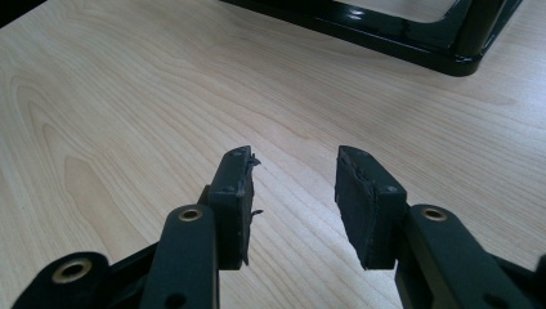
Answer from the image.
What's the camera depth reading for the point at 291,156?
Around 184 millimetres
Estimate the distance from the camera to the point at 120,281.
Around 61 millimetres
If I'm looking through this camera, how far away is the point at 478,52?
Around 180 millimetres
What's the depth to the point at 175,28?
Around 296 millimetres
What is the distance between the point at 175,28 and the point at 271,201, measured point to point?
Around 229 millimetres
Need depth of the point at 271,201 from the camera.
Around 170 millimetres
What's the range from the camera to the point at 493,108?
Around 172 millimetres
Roughly how far is the point at 272,268 from the point at 478,52 in the actual scene?
Around 187 millimetres
